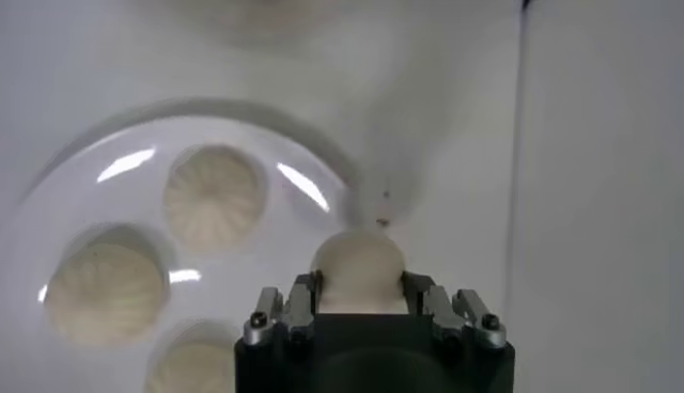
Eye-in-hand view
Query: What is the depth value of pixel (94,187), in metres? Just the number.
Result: 0.301
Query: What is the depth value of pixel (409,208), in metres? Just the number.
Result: 0.401
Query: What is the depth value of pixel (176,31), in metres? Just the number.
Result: 0.341
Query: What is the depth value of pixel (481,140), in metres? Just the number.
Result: 0.425
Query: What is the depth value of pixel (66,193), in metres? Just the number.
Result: 0.294
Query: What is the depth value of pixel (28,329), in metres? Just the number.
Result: 0.293
